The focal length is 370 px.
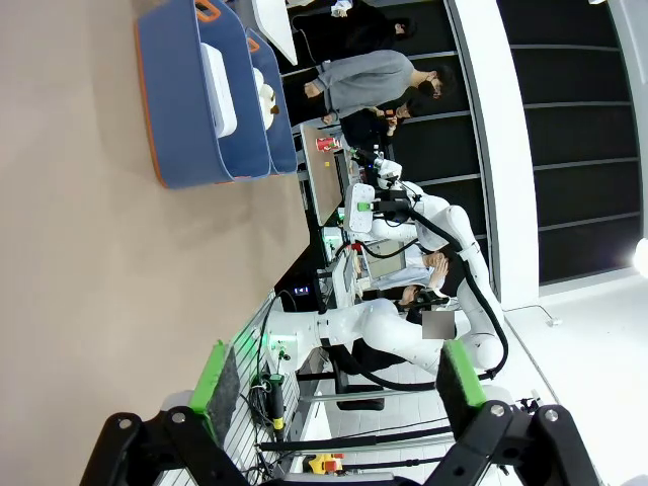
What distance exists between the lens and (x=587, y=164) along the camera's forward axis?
3496 millimetres

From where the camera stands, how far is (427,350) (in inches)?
38.12

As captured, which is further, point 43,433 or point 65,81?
point 65,81

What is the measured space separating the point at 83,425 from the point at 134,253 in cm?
18.9

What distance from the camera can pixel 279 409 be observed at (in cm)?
95.7

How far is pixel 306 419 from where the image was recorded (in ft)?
3.833

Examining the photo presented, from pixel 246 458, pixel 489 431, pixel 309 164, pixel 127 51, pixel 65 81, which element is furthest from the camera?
pixel 309 164

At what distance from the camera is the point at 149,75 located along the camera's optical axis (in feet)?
1.272

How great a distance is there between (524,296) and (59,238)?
4.647 metres

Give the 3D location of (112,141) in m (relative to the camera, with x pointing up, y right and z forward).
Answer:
(0.116, -0.227, 0.340)

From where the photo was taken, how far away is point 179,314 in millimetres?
430

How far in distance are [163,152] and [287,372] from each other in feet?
2.681

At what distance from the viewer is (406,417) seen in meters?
2.727

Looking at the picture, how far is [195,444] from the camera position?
8.1cm

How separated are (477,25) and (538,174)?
74.12 inches

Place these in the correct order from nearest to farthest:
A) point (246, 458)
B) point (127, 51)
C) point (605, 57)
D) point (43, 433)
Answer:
point (43, 433) < point (127, 51) < point (246, 458) < point (605, 57)

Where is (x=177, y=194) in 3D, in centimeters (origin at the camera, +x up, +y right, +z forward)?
(7.2, -19.6, 46.5)

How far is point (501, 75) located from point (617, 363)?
3297 millimetres

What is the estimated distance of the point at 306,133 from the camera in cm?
198.3

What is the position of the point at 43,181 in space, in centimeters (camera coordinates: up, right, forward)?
(5.7, -23.8, 24.3)

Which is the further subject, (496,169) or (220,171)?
(496,169)

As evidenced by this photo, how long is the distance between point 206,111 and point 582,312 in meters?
4.417

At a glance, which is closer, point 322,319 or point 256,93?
point 256,93
